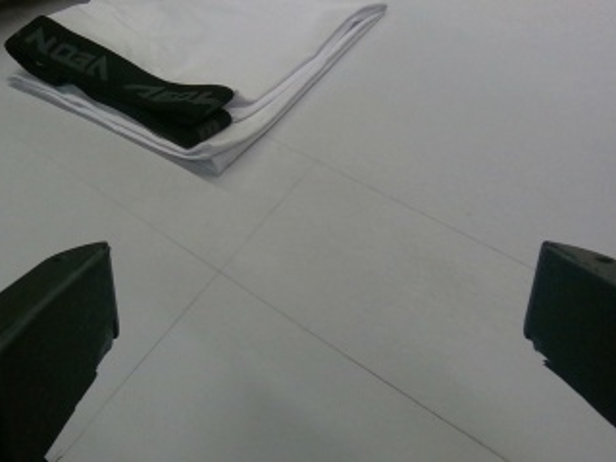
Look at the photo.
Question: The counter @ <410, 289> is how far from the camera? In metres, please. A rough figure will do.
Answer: About 0.21 m from the camera.

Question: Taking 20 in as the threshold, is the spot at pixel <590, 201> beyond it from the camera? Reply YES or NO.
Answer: NO

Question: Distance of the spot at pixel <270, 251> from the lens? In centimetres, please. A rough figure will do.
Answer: The camera is 22 cm from the spot at pixel <270, 251>.

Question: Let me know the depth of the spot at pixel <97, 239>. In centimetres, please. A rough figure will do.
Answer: Estimated at 22 cm.

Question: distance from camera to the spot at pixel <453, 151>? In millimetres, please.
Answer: Maybe 265 mm.

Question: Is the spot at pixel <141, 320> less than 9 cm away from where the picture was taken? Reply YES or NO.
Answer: NO

